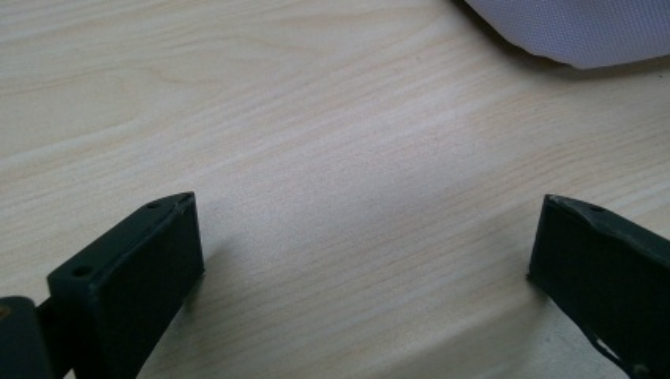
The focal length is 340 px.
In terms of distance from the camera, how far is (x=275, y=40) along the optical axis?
14.1cm

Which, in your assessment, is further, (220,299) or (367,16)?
(367,16)

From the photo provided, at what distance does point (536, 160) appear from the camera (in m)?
0.12

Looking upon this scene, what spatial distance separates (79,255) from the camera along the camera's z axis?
0.199ft

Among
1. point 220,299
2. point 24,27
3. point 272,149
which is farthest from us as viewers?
point 24,27

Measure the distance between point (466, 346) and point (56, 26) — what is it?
0.653 ft

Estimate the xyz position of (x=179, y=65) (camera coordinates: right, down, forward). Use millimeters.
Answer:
(-62, -49, 135)

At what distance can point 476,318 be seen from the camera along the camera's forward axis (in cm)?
9.6

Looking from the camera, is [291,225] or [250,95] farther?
[250,95]

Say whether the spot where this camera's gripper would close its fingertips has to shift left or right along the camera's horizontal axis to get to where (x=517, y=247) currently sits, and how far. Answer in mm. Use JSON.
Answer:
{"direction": "right", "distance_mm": 46}

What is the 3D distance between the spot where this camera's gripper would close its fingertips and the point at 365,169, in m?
0.01

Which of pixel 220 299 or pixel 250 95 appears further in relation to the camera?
pixel 250 95

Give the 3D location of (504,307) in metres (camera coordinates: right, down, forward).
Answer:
(0.048, 0.033, 0.097)

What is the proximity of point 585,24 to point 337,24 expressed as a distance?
9.4 centimetres

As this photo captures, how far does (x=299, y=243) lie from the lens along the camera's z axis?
0.10 meters

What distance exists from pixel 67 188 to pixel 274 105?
0.244 feet

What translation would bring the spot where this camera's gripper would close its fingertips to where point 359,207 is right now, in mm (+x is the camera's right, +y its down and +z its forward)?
(-2, -2, -4)

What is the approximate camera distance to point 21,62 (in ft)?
0.45

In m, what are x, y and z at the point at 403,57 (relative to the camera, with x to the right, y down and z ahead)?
(0.027, -0.053, 0.136)

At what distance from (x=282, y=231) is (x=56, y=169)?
8.1 centimetres

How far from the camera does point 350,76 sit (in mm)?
132

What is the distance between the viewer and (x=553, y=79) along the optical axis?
0.431 feet

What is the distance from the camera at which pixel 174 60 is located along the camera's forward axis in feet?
0.45

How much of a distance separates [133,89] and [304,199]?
0.267 ft

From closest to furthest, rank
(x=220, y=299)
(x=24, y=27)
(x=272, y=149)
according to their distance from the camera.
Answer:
(x=220, y=299), (x=272, y=149), (x=24, y=27)

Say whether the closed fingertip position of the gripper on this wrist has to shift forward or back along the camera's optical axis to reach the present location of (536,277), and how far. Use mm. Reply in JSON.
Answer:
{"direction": "back", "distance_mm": 19}
